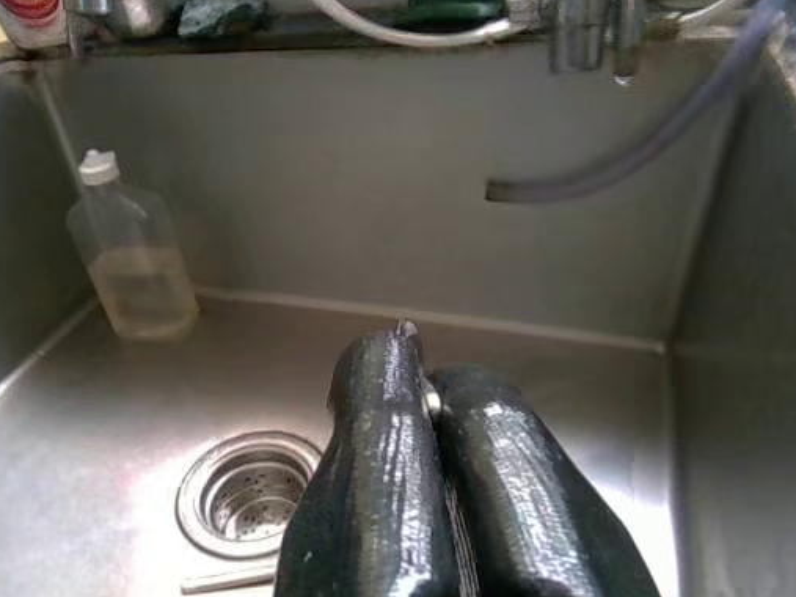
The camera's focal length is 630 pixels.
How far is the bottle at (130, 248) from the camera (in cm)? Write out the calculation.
True span ≈ 17.2 cm
Edges: (88, 151), (169, 338)
Span in the image = √((169 − 88)² + (338 − 151)²) = 204 px
Depth = focal length × true span / span in the image = 630 × 17.2 / 204 = 53.1 cm
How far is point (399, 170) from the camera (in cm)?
47.2
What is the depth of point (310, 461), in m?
0.45
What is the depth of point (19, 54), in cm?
52.2
